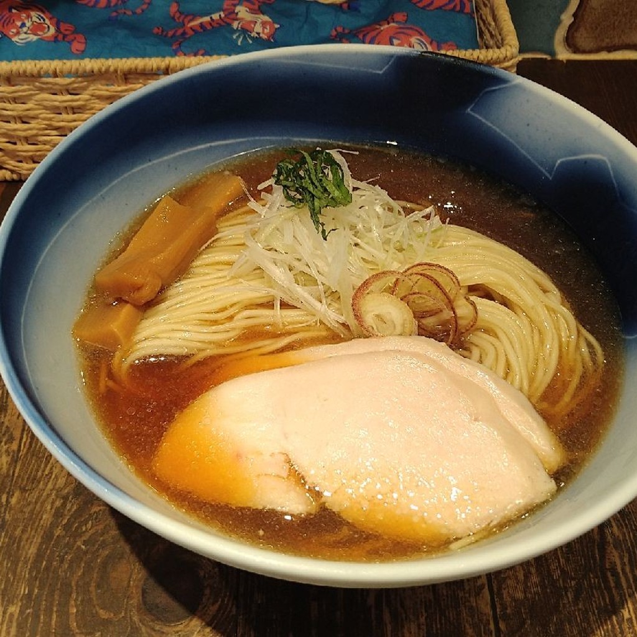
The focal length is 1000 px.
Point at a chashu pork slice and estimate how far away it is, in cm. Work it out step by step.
Pixel: (369, 442)
Opposite edges: (168, 432), (560, 448)
Span in the image = √((560 - 168)² + (448 - 432)²) = 392 px
True span ≈ 11.6 cm
Depth = focal length · true span / span in the image = 1000 · 11.6 / 392 = 29.6 cm
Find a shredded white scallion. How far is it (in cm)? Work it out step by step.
Pixel: (337, 254)
Opposite edges: (232, 267), (440, 226)
Span in the image = √((440 - 232)² + (267 - 226)²) = 212 px
True span ≈ 7.3 cm
Depth = focal length · true span / span in the image = 1000 · 7.3 / 212 = 34.4 cm
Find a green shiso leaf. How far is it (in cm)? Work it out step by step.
Pixel: (313, 184)
Opposite edges: (292, 158), (334, 229)
Span in the image = √((334 - 292)² + (229 - 158)²) = 82 px
True span ≈ 2.8 cm
Depth = focal length · true span / span in the image = 1000 · 2.8 / 82 = 34.1 cm
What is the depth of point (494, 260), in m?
0.351
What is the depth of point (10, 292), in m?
0.306
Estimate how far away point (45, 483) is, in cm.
33.3
